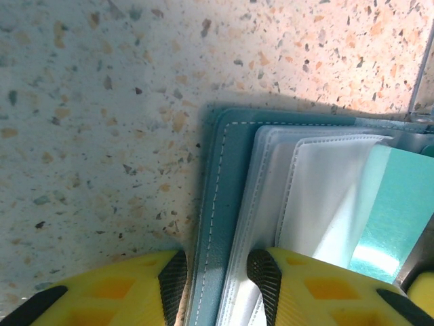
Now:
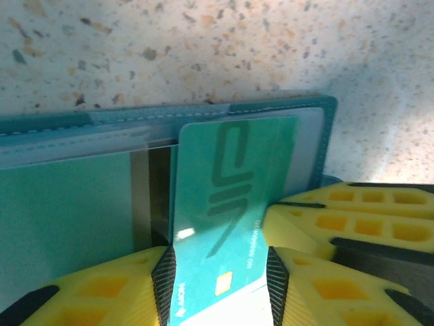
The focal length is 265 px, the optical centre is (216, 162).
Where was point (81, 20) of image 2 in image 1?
[404, 81]
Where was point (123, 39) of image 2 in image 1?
[412, 95]
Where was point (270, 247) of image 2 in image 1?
on the gripper
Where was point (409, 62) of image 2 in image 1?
out of view
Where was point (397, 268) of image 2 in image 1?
out of view
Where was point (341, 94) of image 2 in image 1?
out of view
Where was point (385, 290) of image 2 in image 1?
on the gripper
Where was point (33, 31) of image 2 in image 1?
[386, 84]
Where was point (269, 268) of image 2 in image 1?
on the gripper
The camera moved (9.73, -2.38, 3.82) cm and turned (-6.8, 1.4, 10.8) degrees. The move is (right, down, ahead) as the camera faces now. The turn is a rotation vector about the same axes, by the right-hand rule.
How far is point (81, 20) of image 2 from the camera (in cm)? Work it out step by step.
Same point in image 1: (404, 81)
Lens distortion: small
Without the rotation = (404, 81) rotated by (6.8, -1.4, -10.8) degrees = (382, 12)
Disparity in x = 382 - 81 = 301 px
Pixels from centre = 382 - 216 = 166 px
Depth = (focal length * move right - pixels from centre * move ahead) / disparity = (265 * 9.73 - 166 * 3.82) / 301 = (2578.45 - 634.12) / 301 = 1944.33 / 301 = 6.5 cm
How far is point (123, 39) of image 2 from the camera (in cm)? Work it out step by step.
Same point in image 1: (412, 95)
Lens distortion: small
Without the rotation = (412, 95) rotated by (6.8, -1.4, -10.8) degrees = (392, 25)
Disparity in x = 392 - 123 = 269 px
Pixels from centre = 392 - 216 = 176 px
Depth = (focal length * move right - pixels from centre * move ahead) / disparity = (265 * 9.73 - 176 * 3.82) / 269 = (2578.45 - 672.32) / 269 = 1906.13 / 269 = 7.1 cm
